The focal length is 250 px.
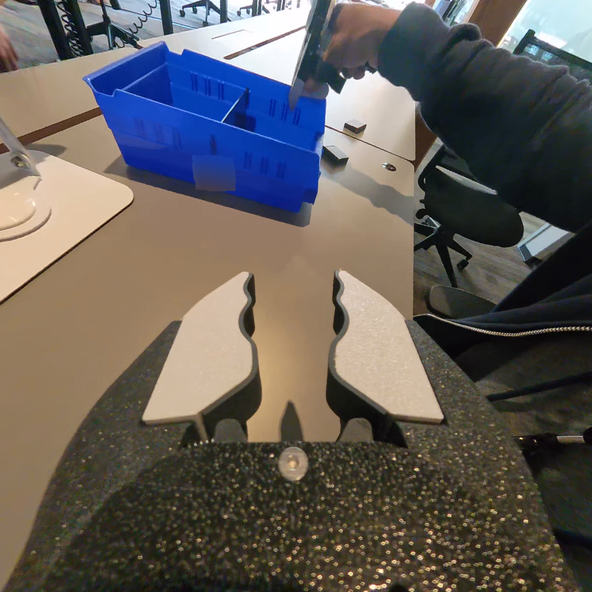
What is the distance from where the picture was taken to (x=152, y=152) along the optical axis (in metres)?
0.342

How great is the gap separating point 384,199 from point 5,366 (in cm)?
56.3

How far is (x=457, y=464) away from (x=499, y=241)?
1.524 meters

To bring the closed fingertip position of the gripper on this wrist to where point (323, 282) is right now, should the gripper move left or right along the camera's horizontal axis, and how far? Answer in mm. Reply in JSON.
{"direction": "right", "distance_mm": 37}

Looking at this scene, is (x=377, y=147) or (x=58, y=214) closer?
(x=58, y=214)

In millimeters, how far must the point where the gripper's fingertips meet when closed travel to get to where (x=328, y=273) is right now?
210

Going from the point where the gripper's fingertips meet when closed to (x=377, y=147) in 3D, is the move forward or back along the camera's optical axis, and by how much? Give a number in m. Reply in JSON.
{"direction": "forward", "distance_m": 0.485}

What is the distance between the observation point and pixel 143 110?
29.6cm

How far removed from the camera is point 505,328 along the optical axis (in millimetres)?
292

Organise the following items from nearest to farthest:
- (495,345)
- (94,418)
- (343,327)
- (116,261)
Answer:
1. (94,418)
2. (343,327)
3. (116,261)
4. (495,345)

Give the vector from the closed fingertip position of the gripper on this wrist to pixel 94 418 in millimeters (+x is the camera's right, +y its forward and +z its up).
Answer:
(-49, -82, -41)

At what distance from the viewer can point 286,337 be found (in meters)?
0.277

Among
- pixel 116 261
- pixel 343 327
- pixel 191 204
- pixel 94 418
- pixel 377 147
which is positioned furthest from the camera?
pixel 377 147

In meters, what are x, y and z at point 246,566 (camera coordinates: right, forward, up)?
(-0.007, 0.038, -0.041)

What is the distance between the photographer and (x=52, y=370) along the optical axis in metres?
0.207

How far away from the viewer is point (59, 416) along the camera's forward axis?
0.192m

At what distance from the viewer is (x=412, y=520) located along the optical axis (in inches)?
1.65

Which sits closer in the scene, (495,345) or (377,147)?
(495,345)

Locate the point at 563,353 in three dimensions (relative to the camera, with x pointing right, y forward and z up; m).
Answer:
(0.263, 0.244, -0.056)

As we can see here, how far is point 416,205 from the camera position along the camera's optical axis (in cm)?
191.1

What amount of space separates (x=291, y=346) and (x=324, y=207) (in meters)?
0.267

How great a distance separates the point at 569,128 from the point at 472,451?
465 mm

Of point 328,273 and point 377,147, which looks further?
point 377,147

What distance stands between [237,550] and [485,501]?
0.046 m

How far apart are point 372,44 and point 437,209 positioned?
1069mm

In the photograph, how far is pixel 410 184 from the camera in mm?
558

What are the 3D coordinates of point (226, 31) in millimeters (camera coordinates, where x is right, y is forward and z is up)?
(-241, 858, 913)
